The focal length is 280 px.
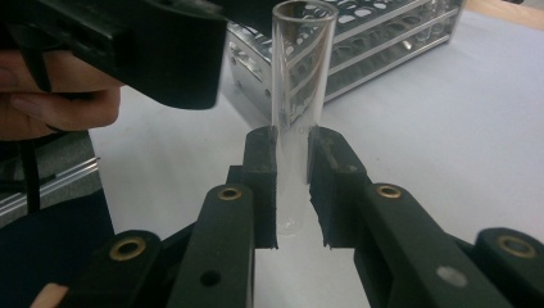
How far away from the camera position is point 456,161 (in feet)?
0.733

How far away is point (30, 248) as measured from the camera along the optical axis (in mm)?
263

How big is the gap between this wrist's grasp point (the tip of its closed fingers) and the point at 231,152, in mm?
154

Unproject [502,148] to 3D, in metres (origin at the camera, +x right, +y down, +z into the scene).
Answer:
(0.188, -0.004, 0.226)

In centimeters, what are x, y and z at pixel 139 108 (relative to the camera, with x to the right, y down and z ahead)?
(-15.3, -5.2, 32.1)

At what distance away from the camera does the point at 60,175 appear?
1.166 m

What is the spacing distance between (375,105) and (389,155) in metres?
0.064

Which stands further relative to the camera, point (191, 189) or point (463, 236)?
point (191, 189)

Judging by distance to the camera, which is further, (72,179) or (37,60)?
(72,179)

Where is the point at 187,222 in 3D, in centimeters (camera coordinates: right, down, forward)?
(-6.5, 5.4, 21.7)

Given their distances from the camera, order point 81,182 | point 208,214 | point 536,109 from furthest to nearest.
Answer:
point 81,182, point 536,109, point 208,214

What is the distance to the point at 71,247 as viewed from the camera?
0.262 m

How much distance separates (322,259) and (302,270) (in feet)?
0.051

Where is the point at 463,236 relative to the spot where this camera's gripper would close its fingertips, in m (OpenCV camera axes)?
(0.119, 0.049, 0.072)

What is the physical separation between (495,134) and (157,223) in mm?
291

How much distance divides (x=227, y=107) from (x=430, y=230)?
0.868 ft

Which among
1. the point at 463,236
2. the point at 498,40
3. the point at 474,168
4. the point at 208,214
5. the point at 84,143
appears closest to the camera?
the point at 208,214

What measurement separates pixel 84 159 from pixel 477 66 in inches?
56.37

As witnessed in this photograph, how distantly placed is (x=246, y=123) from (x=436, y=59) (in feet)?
0.742

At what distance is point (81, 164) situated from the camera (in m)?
1.222

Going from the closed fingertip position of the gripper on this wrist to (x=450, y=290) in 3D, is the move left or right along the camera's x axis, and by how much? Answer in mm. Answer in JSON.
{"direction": "right", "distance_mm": 19}

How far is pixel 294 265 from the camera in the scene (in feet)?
0.610

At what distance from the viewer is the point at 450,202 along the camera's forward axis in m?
0.201

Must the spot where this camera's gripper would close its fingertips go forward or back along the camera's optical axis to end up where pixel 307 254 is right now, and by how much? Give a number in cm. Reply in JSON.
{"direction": "forward", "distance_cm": 7.7}

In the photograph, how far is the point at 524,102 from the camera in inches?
10.06

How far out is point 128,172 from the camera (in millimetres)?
259

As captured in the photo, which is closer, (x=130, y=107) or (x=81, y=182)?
(x=130, y=107)
